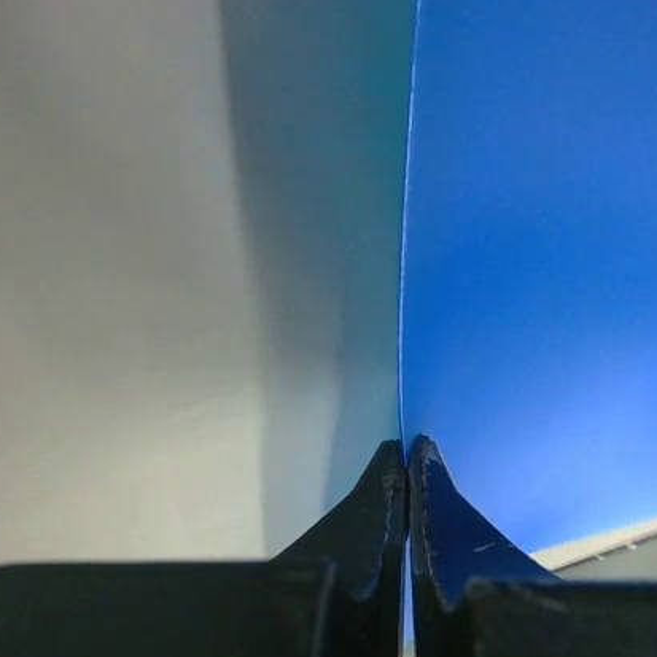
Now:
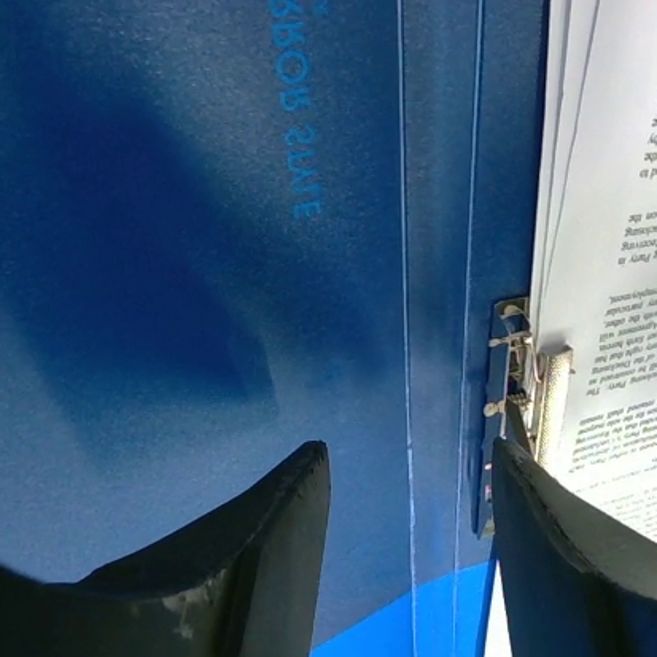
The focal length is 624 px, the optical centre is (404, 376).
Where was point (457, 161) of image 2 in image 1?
out of view
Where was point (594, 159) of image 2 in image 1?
out of view
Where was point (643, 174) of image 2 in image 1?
out of view
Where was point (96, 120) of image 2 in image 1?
out of view
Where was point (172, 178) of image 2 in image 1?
out of view
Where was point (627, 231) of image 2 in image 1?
out of view
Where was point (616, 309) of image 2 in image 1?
out of view
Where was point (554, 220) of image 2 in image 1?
out of view
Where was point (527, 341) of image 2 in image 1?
out of view
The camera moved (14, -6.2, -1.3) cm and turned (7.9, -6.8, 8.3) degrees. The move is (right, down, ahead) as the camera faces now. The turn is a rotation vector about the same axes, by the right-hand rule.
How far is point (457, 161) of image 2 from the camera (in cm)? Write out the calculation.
Match in image 1: out of view, so can't triangulate
Depth by eye ~ 14.7 cm
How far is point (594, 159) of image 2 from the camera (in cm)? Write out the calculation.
Match in image 1: out of view, so can't triangulate
Depth by eye ~ 16.1 cm
